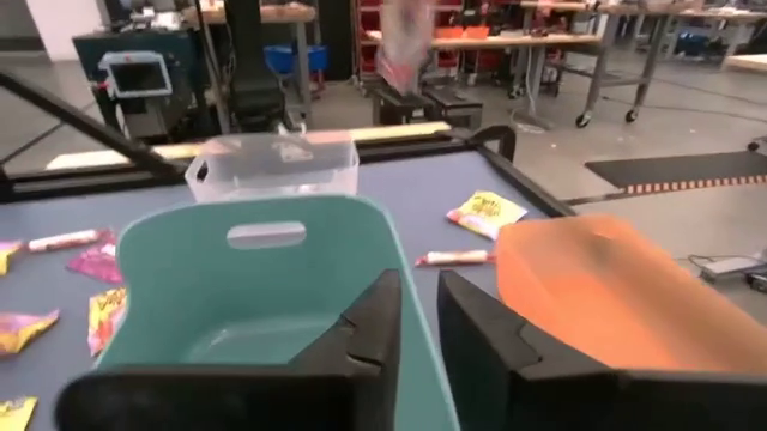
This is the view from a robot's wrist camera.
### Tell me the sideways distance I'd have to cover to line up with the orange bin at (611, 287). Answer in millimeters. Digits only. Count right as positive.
207

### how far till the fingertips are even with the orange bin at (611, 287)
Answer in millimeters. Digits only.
230

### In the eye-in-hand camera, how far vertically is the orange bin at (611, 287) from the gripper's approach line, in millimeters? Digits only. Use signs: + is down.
139

